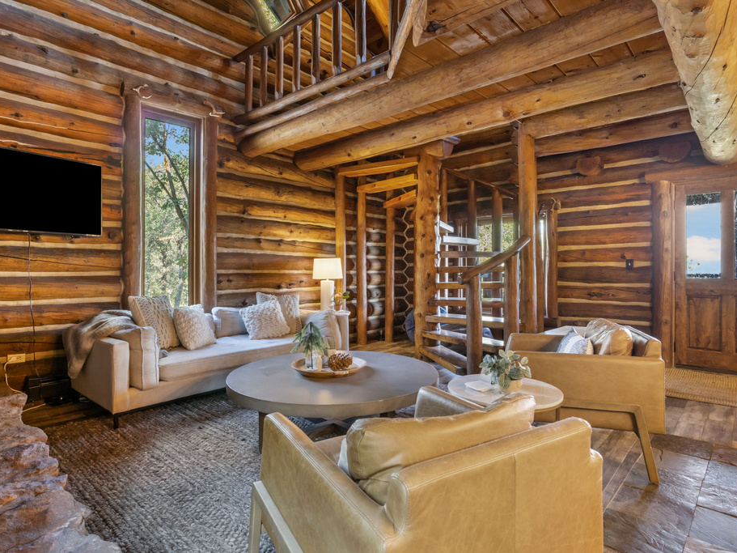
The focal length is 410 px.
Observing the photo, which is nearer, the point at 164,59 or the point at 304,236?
the point at 164,59

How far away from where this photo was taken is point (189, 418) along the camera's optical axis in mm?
3243

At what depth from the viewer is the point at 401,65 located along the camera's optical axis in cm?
343

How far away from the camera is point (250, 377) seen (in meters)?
2.74

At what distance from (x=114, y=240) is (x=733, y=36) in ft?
15.9

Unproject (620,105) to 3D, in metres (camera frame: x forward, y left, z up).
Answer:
(3.94, -2.36, 1.60)

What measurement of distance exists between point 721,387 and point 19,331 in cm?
660

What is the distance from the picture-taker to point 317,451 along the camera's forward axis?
126 cm

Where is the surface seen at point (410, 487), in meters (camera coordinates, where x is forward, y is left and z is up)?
(0.90, -0.09, -0.46)

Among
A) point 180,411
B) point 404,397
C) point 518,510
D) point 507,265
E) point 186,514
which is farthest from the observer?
point 507,265

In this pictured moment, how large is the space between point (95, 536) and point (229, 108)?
4.74 metres

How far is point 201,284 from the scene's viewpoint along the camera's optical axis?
4.70 m

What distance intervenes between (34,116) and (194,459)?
131 inches

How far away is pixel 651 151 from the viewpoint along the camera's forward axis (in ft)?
17.0

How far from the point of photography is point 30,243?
359cm

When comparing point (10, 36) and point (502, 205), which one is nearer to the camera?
point (10, 36)

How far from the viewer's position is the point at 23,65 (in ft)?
11.7

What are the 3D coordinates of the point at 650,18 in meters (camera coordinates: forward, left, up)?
(2.43, -1.63, 1.49)

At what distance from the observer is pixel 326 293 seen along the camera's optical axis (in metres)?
5.50

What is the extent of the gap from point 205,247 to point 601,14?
4134mm

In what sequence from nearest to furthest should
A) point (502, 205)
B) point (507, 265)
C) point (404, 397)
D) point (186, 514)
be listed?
point (186, 514) → point (404, 397) → point (507, 265) → point (502, 205)

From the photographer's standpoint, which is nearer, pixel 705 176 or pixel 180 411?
pixel 180 411

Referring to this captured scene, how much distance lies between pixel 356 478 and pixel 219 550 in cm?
105
